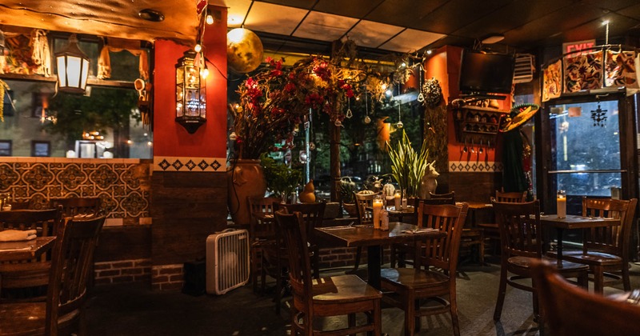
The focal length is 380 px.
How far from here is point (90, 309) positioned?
362 centimetres

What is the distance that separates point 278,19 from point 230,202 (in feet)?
8.32

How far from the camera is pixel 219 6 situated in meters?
4.67

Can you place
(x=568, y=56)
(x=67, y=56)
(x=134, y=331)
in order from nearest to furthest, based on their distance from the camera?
(x=134, y=331) < (x=67, y=56) < (x=568, y=56)

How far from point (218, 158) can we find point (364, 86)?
2.71 meters

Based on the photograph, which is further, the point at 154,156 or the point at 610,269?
the point at 154,156

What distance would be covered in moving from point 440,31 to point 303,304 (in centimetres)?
479

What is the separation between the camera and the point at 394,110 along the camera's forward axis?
26.0ft

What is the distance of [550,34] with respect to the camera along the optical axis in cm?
579

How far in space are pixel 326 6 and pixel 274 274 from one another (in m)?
3.28

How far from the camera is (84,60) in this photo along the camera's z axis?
166 inches

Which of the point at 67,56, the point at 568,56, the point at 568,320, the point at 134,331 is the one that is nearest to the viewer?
the point at 568,320

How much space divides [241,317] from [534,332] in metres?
2.44

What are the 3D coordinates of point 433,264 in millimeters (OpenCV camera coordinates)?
(884, 753, 2977)

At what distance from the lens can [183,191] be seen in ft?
14.5

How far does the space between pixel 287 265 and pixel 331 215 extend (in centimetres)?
194

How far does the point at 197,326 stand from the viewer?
3.22 meters

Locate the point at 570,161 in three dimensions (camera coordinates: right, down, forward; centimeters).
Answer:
(408, -11, 621)

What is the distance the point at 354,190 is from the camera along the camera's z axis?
6012mm

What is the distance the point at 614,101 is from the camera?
5828mm

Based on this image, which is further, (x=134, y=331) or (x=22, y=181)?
(x=22, y=181)

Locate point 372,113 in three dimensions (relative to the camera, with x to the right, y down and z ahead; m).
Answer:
(0.99, -1.03, 7.20)

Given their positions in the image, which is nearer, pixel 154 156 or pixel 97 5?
pixel 97 5
